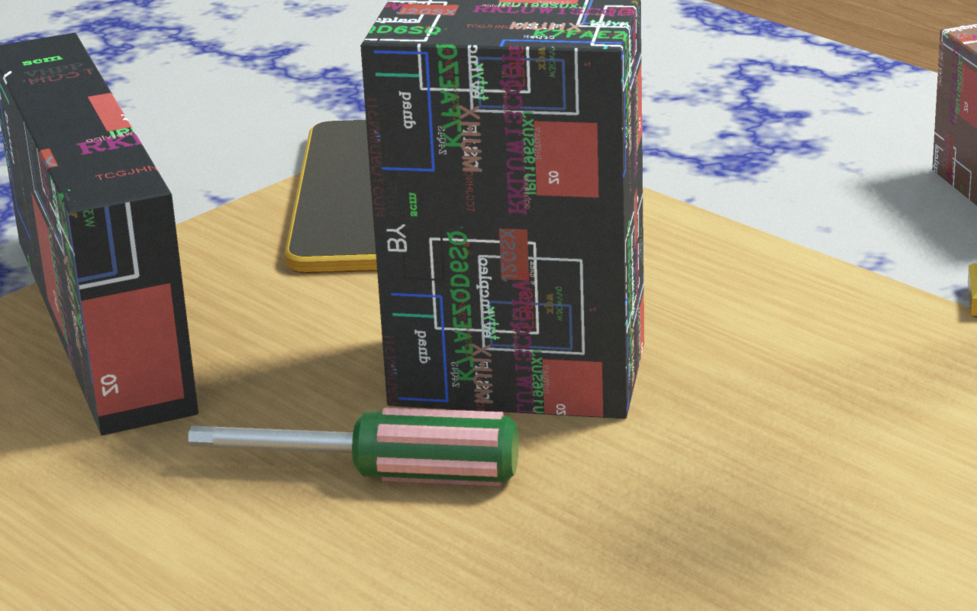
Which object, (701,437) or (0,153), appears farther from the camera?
(0,153)

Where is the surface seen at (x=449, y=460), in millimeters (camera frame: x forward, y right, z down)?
(797, -14, 56)

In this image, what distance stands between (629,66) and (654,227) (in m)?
0.20

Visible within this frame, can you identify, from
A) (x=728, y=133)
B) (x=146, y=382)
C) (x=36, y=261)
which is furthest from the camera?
(x=728, y=133)

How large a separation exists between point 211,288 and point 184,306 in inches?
4.71

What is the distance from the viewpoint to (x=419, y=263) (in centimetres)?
82.9

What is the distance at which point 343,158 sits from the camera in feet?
3.46

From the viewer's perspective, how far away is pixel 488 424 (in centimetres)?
79.9

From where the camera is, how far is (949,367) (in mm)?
871

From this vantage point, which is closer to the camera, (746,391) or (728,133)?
(746,391)

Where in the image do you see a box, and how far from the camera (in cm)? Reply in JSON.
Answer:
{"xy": [96, 234], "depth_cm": 81.4}

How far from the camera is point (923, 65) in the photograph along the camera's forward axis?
2.82 metres

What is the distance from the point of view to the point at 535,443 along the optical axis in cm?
83.4

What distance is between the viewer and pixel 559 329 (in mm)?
832

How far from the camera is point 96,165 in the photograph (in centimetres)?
84.2

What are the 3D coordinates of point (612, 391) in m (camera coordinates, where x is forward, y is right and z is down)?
(0.841, 0.048, 0.033)

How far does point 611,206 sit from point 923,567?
17.2 cm

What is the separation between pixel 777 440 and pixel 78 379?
282 mm
